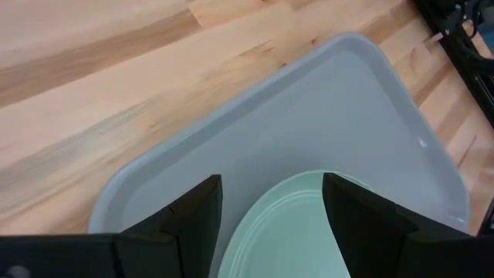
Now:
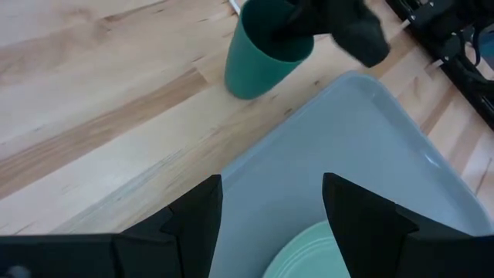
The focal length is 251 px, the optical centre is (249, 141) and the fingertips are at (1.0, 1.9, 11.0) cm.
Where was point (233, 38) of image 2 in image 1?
out of view
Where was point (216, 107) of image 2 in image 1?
[207, 53]
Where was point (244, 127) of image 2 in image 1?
[235, 76]
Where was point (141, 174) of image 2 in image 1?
[124, 112]
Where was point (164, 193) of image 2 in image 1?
[148, 133]
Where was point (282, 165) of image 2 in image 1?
[271, 118]
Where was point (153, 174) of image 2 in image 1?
[136, 113]
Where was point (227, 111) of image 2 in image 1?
[218, 58]
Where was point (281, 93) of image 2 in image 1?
[277, 46]
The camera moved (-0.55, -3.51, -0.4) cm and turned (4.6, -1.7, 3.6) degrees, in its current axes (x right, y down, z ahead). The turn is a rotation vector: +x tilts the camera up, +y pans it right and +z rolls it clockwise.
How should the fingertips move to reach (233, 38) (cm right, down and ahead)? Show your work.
In image 1: out of view, so can't triangulate
Estimated depth ≈ 24.8 cm
Right of the camera = (x − centre x) × depth ÷ focal length = (233 − 249) × 24.8 ÷ 251 = -1.6 cm
Down from the camera = (y − centre y) × depth ÷ focal length = (38 − 141) × 24.8 ÷ 251 = -10.2 cm
Offset = (right, down, depth) − fingertips = (-1.6, -10.2, 24.8) − (1.0, 1.9, 11.0) = (-2.6, -12.1, 13.8) cm
Between the fingers? no
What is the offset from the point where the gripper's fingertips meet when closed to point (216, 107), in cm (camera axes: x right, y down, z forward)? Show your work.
In image 1: (207, 53)
Lens distortion: small
With the camera's turn undone = (207, 53) rotated by (-4.6, 1.7, -3.6) degrees = (211, 78)
Shift in y = 78 − 107 = -29 px
Pixels from centre = 78 − 141 = -63 px
Depth = (focal length × move down − pixels from centre × move ahead) ÷ shift = (251 × (-3.51) − (-63) × (-0.4)) ÷ (-29) = (-881.01 − 25.2) ÷ (-29) = -906.21 ÷ (-29) = 31.2 cm
Right of the camera = (x − centre x) × depth ÷ focal length = (216 − 249) × 31.2 ÷ 251 = -4.1 cm
Down from the camera = (y − centre y) × depth ÷ focal length = (107 − 141) × 31.2 ÷ 251 = -4.2 cm
Offset = (right, down, depth) − fingertips = (-4.1, -4.2, 31.2) − (1.0, 1.9, 11.0) = (-5.1, -6.1, 20.2) cm
Between the fingers? no
